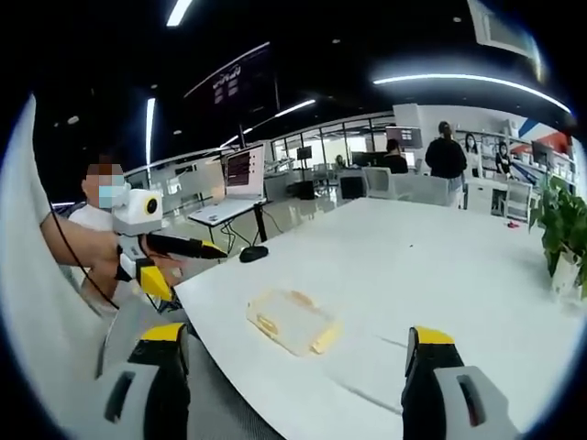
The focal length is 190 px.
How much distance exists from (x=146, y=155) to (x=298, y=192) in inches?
168.49

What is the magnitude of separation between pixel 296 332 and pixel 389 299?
0.658 feet

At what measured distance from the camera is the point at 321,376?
22.6 cm

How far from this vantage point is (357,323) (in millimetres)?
315

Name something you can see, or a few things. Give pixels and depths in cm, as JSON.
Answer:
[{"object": "container", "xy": [289, 321], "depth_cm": 35.0}, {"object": "monitor", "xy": [241, 170], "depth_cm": 85.1}]

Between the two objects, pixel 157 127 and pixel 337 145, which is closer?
pixel 157 127

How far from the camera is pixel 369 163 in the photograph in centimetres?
436.8

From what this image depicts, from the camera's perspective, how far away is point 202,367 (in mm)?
243

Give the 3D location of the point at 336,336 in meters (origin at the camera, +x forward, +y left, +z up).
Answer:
(0.294, -0.072, -0.178)

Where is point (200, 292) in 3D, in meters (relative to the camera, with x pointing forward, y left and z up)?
(0.474, 0.262, -0.165)

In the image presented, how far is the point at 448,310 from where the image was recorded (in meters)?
0.269

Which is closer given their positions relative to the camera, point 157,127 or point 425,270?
point 425,270

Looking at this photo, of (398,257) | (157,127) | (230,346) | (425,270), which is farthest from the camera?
(157,127)

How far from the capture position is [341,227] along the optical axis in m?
0.775

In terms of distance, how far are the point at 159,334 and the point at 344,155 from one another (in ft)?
18.691

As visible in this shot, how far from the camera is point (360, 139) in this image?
4824 mm

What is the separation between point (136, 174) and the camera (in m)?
3.827

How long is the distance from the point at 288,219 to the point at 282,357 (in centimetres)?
335.0
